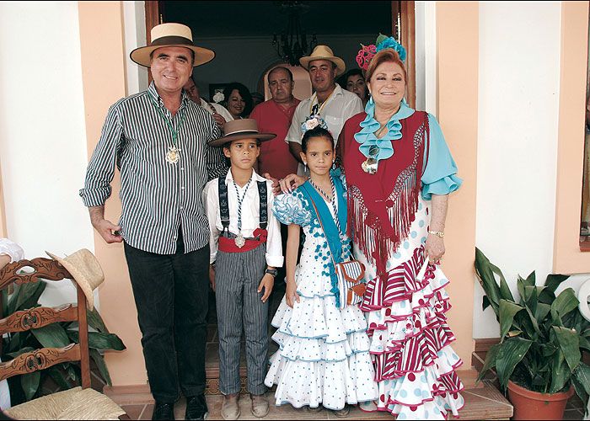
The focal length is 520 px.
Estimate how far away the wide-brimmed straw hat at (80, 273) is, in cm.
252.0
